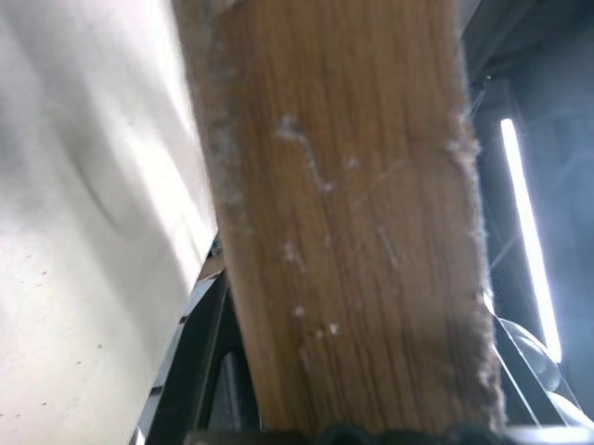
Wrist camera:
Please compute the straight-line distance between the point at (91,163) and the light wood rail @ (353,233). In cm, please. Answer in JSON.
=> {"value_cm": 22.8}
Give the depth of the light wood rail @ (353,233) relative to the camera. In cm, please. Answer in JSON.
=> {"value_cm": 5.9}
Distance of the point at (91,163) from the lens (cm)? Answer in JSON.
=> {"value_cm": 23.3}
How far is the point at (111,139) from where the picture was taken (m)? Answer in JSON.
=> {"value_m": 0.262}
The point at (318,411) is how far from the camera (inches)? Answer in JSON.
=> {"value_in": 2.5}
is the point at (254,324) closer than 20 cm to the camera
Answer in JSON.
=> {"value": true}
